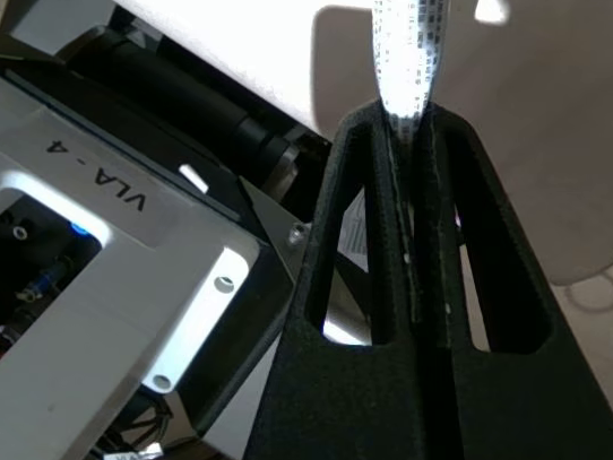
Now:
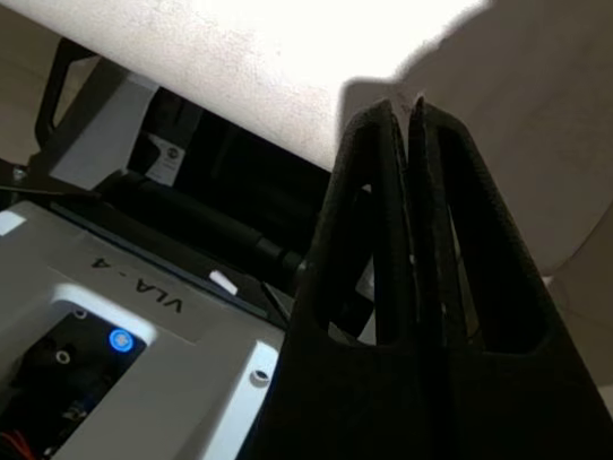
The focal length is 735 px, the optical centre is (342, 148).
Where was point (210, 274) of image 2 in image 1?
[180, 167]
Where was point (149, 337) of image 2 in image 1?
[106, 238]
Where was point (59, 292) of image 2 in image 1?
[7, 180]
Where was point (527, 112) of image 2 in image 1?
[570, 105]
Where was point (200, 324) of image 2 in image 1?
[164, 225]
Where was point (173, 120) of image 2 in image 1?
out of view
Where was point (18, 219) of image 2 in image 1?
out of view
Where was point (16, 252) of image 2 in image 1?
out of view
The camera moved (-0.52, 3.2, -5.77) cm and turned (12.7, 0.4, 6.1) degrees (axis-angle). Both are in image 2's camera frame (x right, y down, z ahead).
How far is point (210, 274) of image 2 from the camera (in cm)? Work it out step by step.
In image 1: (180, 167)
Lens distortion: small
Corrected for the turn = (180, 167) rotated by (-12.7, -0.4, -6.1) degrees = (181, 352)
Parallax in y = 352 - 274 = 78 px
Pixels from centre = 352 - 148 = 204 px
Depth = (focal length × move down - pixels from centre × move ahead) / parallax = (735 × 3.2 - 204 × (-5.77)) / 78 = (2352 - (-1177.08)) / 78 = 3529.08 / 78 = 45.2 cm
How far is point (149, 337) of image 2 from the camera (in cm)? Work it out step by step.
In image 1: (106, 238)
Lens distortion: small
Corrected for the turn = (106, 238) rotated by (-12.7, -0.4, -6.1) degrees = (107, 438)
Parallax in y = 438 - 337 = 101 px
Pixels from centre = 438 - 148 = 290 px
Depth = (focal length × move down - pixels from centre × move ahead) / parallax = (735 × 3.2 - 290 × (-5.77)) / 101 = (2352 - (-1673.3)) / 101 = 4025.3 / 101 = 39.9 cm
